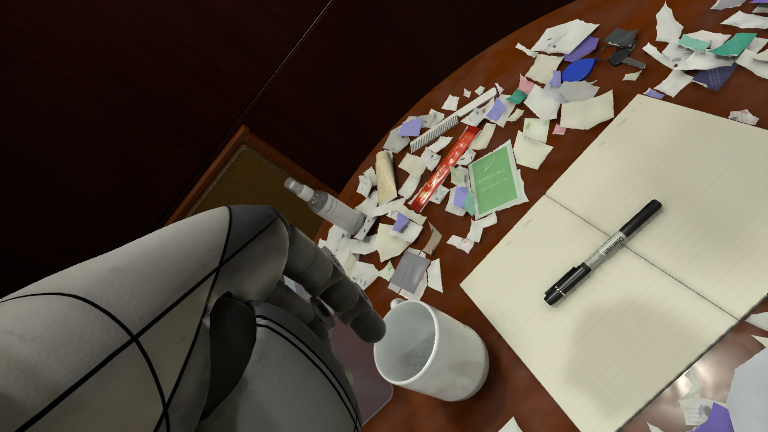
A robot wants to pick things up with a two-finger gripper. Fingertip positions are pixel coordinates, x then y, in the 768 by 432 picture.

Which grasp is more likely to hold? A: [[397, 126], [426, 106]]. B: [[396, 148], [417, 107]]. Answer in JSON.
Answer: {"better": "B", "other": "slips"}

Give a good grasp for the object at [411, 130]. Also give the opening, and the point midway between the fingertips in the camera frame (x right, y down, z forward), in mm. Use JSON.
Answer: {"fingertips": [[397, 138], [427, 118]], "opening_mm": 67, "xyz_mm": [50, -153, 711]}

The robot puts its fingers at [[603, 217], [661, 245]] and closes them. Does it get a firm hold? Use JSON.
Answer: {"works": true}

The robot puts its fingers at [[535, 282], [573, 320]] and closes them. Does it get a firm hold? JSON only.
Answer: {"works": false, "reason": "off_balance"}

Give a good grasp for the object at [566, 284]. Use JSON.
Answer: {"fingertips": [[590, 246], [615, 266]]}

